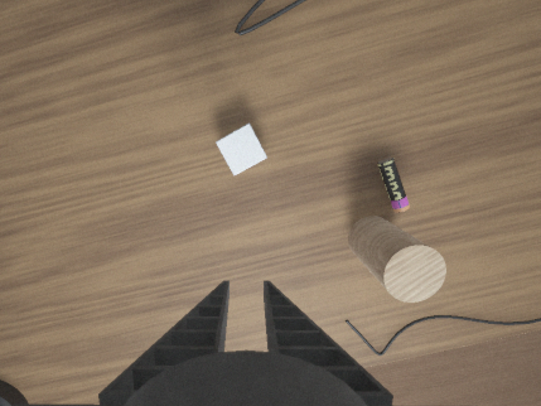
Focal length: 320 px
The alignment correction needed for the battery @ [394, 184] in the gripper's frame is 13 cm to the right and 4 cm up.
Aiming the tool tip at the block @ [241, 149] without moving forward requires 0 cm to the left and 7 cm up.
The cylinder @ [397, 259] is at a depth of 23 cm.
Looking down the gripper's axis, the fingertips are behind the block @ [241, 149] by 11 cm.
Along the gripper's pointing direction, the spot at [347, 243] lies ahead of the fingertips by 14 cm.
